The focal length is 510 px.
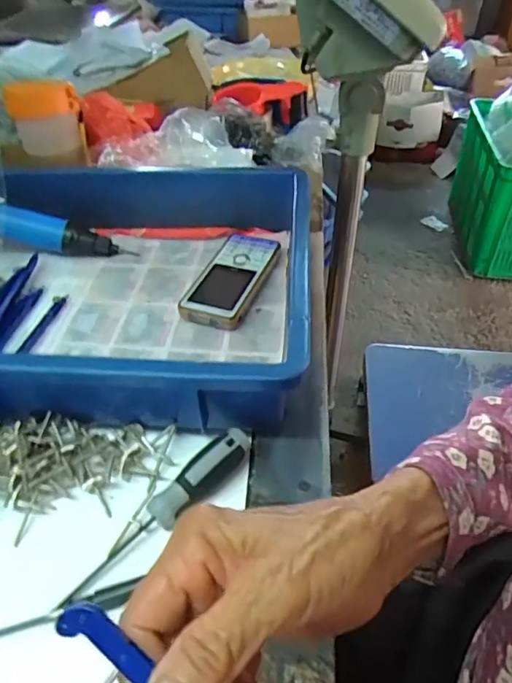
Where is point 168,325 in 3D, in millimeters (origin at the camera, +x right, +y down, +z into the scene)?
(-78, -14, 454)

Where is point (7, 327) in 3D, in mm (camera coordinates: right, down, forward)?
(-218, -12, 449)

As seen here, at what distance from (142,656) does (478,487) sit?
6.44 inches

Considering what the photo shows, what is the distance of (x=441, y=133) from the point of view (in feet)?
8.019

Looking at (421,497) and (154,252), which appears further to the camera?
(154,252)

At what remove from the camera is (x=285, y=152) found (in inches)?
29.65

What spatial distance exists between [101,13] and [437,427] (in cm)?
146.3

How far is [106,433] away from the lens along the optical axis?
1.190 ft

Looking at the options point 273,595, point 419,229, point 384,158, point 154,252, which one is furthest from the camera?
point 384,158

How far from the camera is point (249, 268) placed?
1.593ft

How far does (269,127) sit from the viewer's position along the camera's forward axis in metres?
0.757

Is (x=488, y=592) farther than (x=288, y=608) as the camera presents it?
Yes

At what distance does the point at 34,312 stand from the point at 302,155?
44.8 cm

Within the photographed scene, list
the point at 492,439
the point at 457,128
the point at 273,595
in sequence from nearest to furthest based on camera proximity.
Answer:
1. the point at 273,595
2. the point at 492,439
3. the point at 457,128

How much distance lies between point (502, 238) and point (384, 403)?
2.662 feet

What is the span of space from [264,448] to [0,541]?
0.578 feet

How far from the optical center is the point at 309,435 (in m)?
0.359

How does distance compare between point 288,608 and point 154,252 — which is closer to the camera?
point 288,608

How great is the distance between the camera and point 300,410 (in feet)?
1.227

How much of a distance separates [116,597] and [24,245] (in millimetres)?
381

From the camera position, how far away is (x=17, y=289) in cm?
48.9

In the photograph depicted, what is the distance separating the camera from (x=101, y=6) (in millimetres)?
1471

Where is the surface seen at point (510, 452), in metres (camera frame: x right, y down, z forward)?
(0.132, 0.057, 0.265)
